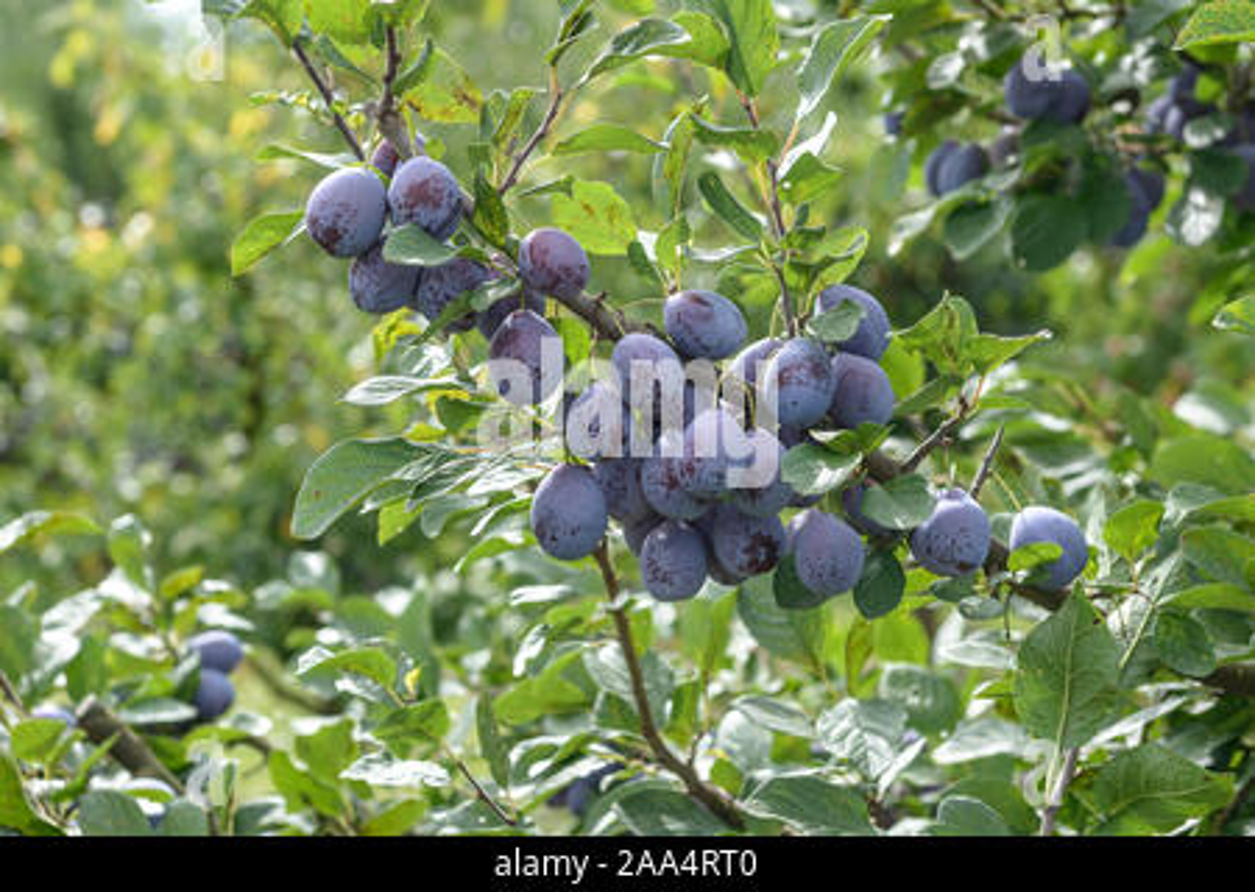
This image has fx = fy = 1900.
Range to the cluster of plums @ (439, 213)?

79.1 cm.

In this picture, how far from the camera is the green leaf @ (1066, 675)?

86.2 cm.

Compare the depth of the twig @ (645, 709) and the small unripe plum @ (570, 514); which is closer to the camera?

The small unripe plum.

I need to know: is pixel (1203, 737) nearer the camera than pixel (963, 377) is?

Nope.

Please compute the straight-line distance between the green leaf @ (1066, 675) and the cluster of plums @ (439, 213).

35.0 cm.

Find the depth of pixel (461, 659).

130.5 cm.

What's the depth of pixel (545, 274) in this frame?

80.4 cm.

How far is the small unripe plum @ (570, 514) from the twig @ (645, 709)?

21.8 cm.

